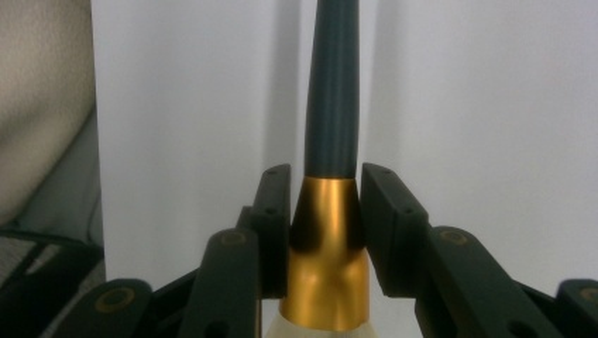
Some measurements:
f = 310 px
Seen from the camera, point (327, 179) lies at a depth of 0.08 meters.
From the viewpoint of this photo, point (285, 142) is 0.16 meters away.
In this image, the depth of point (502, 16) is roughly 0.15 meters.
Point (169, 89) lies at roughly 0.16 meters from the camera.
In this photo, of point (319, 69) and point (566, 24), the one closer to the camera is point (319, 69).
From the lens, point (389, 69) is about 0.16 meters away.
The straight-line distance between point (502, 16) and point (285, 142) is 0.13 meters.
Point (169, 89) and point (566, 24) are 0.20 meters apart.
